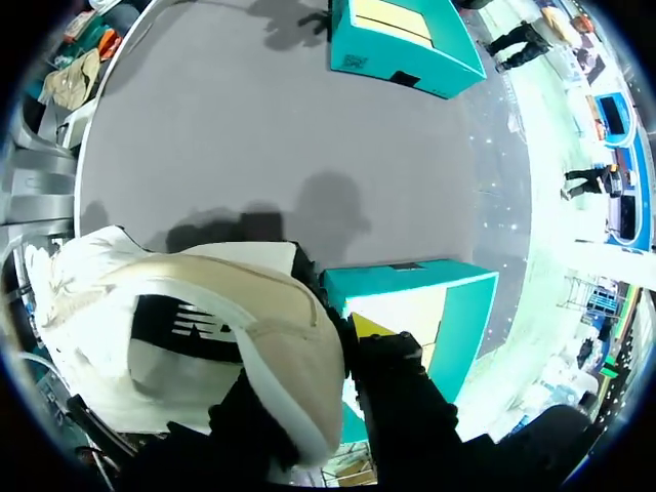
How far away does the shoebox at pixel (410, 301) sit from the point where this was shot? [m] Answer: 0.424 meters.
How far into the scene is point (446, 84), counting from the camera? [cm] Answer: 33.8 centimeters.
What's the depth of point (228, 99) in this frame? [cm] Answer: 30.9 centimeters.
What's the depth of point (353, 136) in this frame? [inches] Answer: 14.5 inches.
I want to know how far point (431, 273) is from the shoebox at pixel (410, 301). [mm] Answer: 119 millimeters.
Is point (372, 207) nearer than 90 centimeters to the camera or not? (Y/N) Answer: Y.
